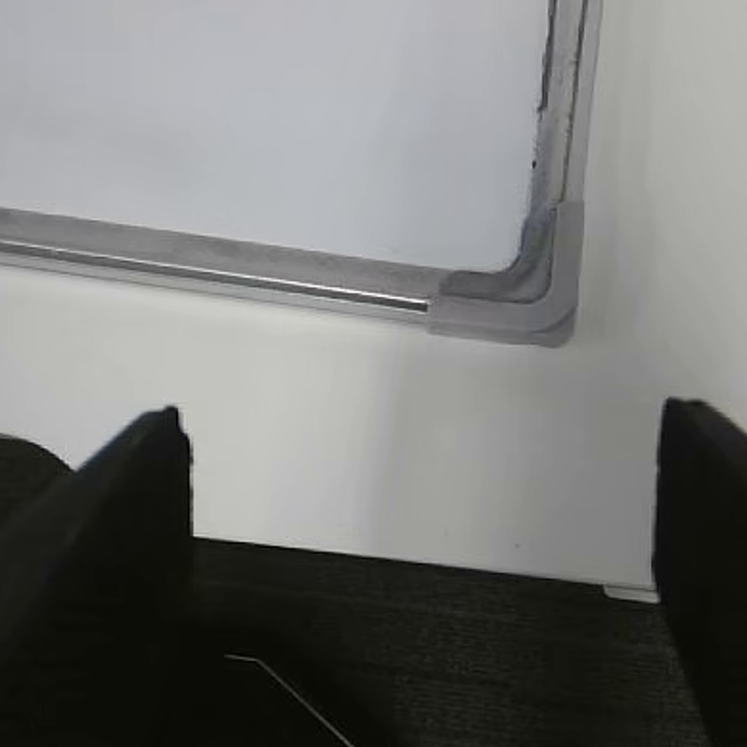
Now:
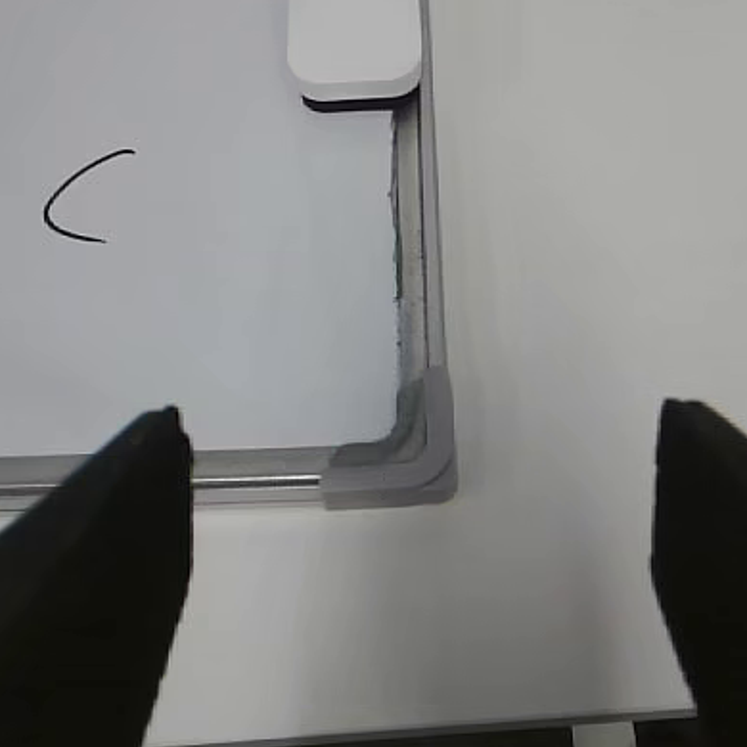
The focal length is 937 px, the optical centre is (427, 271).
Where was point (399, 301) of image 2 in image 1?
[541, 113]
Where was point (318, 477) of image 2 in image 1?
[426, 303]
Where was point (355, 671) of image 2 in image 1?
[437, 506]
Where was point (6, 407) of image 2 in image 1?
[101, 165]
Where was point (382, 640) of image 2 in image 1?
[469, 481]
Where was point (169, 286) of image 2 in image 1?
[284, 52]
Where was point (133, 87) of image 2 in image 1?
out of view
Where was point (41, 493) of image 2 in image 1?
[133, 267]
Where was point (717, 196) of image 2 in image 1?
out of view
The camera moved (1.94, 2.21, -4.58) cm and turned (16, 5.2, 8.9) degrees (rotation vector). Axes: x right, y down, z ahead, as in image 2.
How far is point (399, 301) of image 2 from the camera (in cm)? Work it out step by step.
In image 1: (541, 113)
Lens distortion: small
With the camera's turn undone = (541, 113) rotated by (-16, -5.2, -8.9) degrees = (449, 367)
Disparity in y = 367 - 301 = 66 px
Pixels from centre = 367 - 271 = 96 px
Depth = (focal length × move down - pixels from centre × move ahead) / disparity = (937 × 2.21 - 96 × (-4.58)) / 66 = (2070.77 - (-439.68)) / 66 = 2510.45 / 66 = 38.0 cm
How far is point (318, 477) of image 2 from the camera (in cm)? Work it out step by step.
In image 1: (426, 303)
Lens distortion: small
With the camera's turn undone = (426, 303) rotated by (-16, -5.2, -8.9) degrees = (365, 581)
Disparity in y = 581 - 477 = 104 px
Pixels from centre = 581 - 271 = 310 px
Depth = (focal length × move down - pixels from centre × move ahead) / disparity = (937 × 2.21 - 310 × (-4.58)) / 104 = (2070.77 - (-1419.8)) / 104 = 3490.57 / 104 = 33.6 cm
